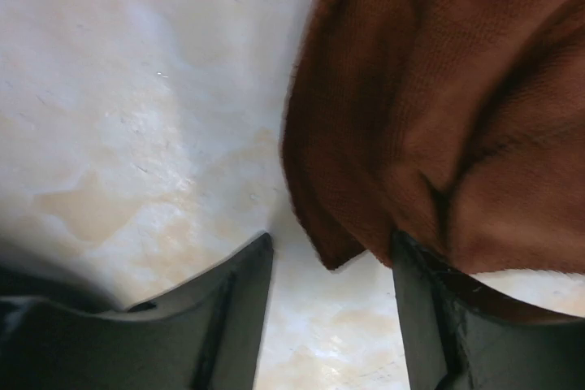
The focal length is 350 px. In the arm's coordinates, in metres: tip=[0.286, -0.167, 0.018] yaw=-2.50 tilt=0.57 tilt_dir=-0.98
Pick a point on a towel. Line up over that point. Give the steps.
Towel: at (472, 137)
Going straight down, the gripper lands at: (330, 237)
Offset right in the picture: about 0.053 m
Offset up in the picture: about 0.044 m
Picture right, in the arm's axes = (cos(yaw), sin(yaw)) = (cos(-2.50), sin(-2.50)) = (-0.801, -0.598)
Picture up, in the arm's axes = (-sin(yaw), cos(yaw)) = (0.598, -0.801)
Move = offset right * picture right + offset up * picture up = 0.053 * (-0.801, -0.598) + 0.044 * (0.598, -0.801) = (-0.016, -0.067) m
New position = tip + move = (0.286, -0.167) + (-0.016, -0.067) = (0.270, -0.234) m
Distance to move = sqrt((-0.016)^2 + (-0.067)^2) = 0.069 m
Lined up before moving (within 0.02 m)? 0.069 >= 0.02, so no
